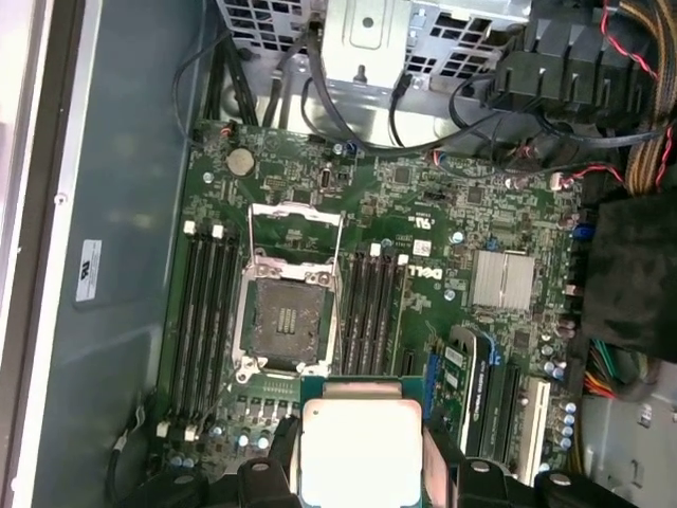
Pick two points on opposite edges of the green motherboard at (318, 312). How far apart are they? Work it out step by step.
Actual size ≈ 30.9 cm
Edge pixels: (170, 294), (565, 343)
Size in pixels = √((565 - 170)² + (343 - 294)²) = 398 px
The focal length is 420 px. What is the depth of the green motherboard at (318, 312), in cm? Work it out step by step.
Depth = focal length · actual size / size in pixels = 420 · 30.9 / 398 = 32.6 cm
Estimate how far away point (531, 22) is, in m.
0.246
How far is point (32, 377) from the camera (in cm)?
16.6
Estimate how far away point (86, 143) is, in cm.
18.3
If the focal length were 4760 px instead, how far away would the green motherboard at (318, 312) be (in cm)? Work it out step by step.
Depth = focal length · actual size / size in pixels = 4760 · 30.9 / 398 = 369.6 cm
